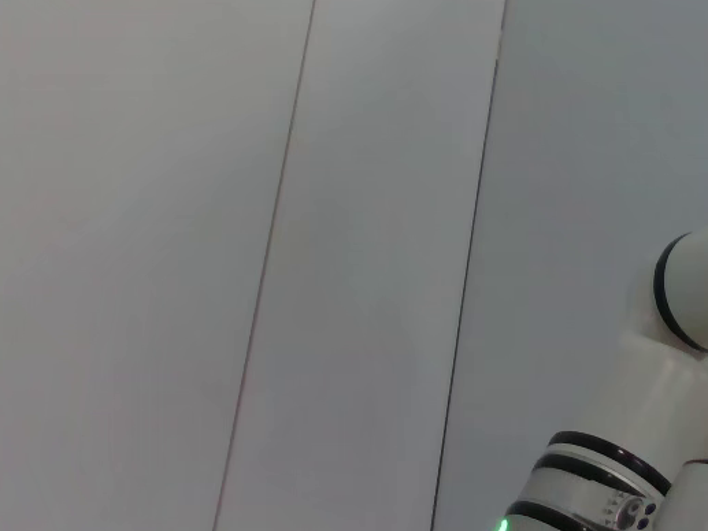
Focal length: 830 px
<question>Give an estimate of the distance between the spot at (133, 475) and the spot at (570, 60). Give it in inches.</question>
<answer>roughly 29.1 in</answer>
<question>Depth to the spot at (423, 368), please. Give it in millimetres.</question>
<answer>roughly 921 mm</answer>
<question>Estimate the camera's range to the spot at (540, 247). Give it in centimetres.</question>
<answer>roughly 98.1 cm</answer>
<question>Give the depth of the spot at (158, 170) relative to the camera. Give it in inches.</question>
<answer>roughly 22.5 in</answer>
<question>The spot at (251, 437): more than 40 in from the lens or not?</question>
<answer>no</answer>
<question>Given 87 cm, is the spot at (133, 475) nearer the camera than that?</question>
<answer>yes</answer>
